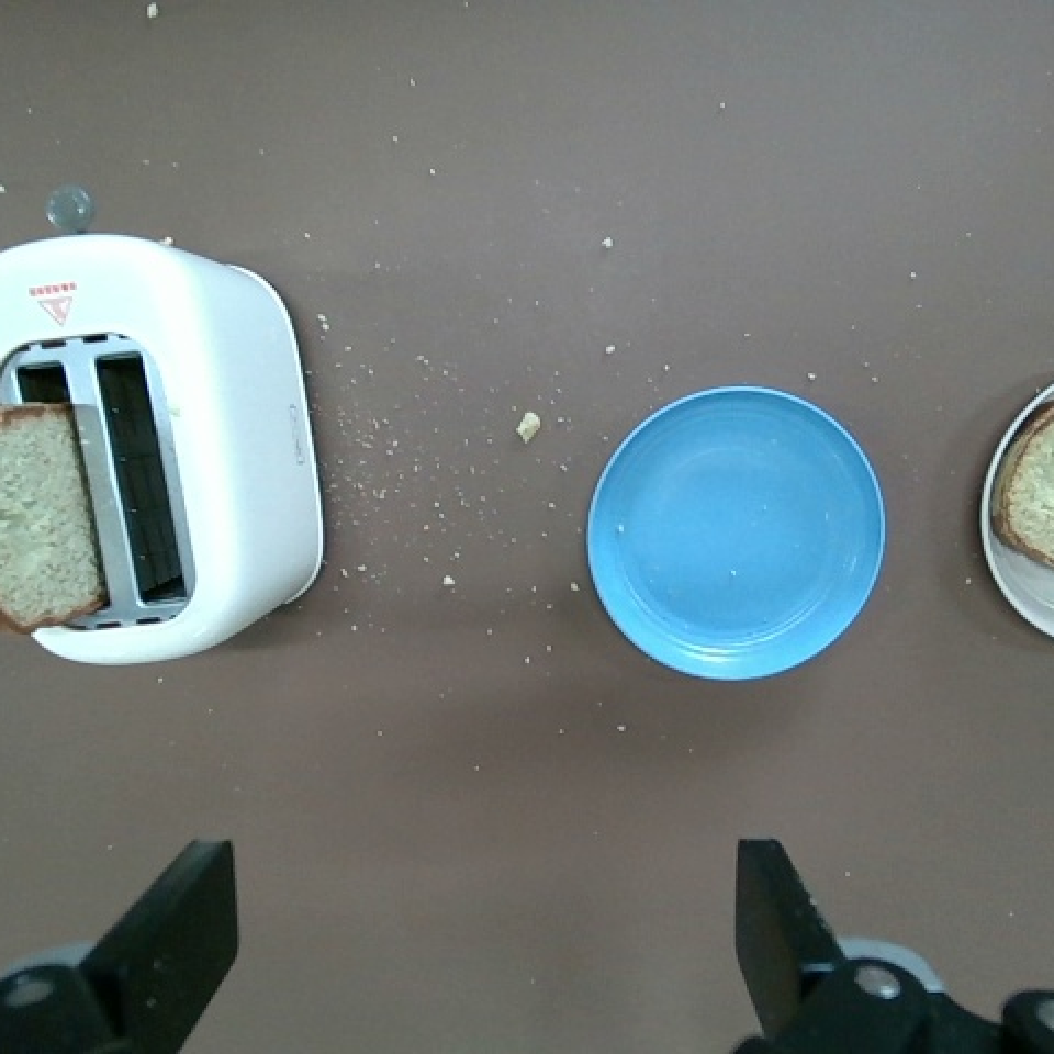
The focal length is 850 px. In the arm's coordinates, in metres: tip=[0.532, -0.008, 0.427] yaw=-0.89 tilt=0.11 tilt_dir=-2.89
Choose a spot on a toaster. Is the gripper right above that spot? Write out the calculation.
Toaster: pixel (167, 345)
Going straight down, the gripper lands at: (556, 511)
Error right in the image ≈ -0.186 m
Error up in the image ≈ 0.110 m
Image right, in the arm's axes = (cos(yaw), sin(yaw)) = (cos(-0.89), sin(-0.89)) = (0.629, -0.777)
Image up, in the arm's axes = (-sin(yaw), cos(yaw)) = (0.777, 0.629)
Move = error right × image right + error up × image up = -0.186 × (0.629, -0.777) + 0.110 × (0.777, 0.629) = (-0.032, 0.214) m
Goal = tip + move = (0.532, -0.008) + (-0.032, 0.214) = (0.500, 0.206) m
Length of the move = √((-0.032)² + 0.214²) = 0.216 m
Lined up (within 0.02 m)? 0.216 ≥ 0.02, so no
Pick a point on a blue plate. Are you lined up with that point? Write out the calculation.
Blue plate: pixel (738, 532)
Going straight down, the gripper lands at: (556, 511)
Error right in the image ≈ 0.124 m
Error up in the image ≈ -0.015 m
Image right, in the arm's axes = (cos(yaw), sin(yaw)) = (cos(-0.89), sin(-0.89)) = (0.629, -0.777)
Image up, in the arm's axes = (-sin(yaw), cos(yaw)) = (0.777, 0.629)
Move = error right × image right + error up × image up = 0.124 × (0.629, -0.777) + (-0.015) × (0.777, 0.629) = (0.066, -0.106) m
Goal = tip + move = (0.532, -0.008) + (0.066, -0.106) = (0.598, -0.114) m
Length of the move = √(0.066² + (-0.106)²) = 0.125 m
Lined up (within 0.02 m)? 0.125 ≥ 0.02, so no
